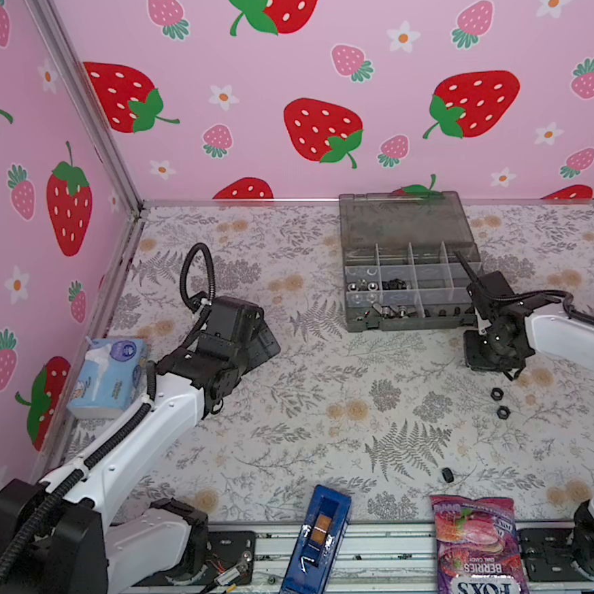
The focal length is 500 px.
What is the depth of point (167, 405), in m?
0.54
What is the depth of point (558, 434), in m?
0.88
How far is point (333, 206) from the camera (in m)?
1.23
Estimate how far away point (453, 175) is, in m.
1.21
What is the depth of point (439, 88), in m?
1.04
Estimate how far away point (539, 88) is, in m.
1.04
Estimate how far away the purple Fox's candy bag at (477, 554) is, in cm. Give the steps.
Physical span ≈ 12.6 cm
Endpoints: (434, 556), (520, 552)
Apparent span = √((520 − 434)² + (556 − 552)²) = 86 px
Distance from the camera = focal length × physical span ÷ apparent span = 500 × 12.6 ÷ 86 = 73.3 cm
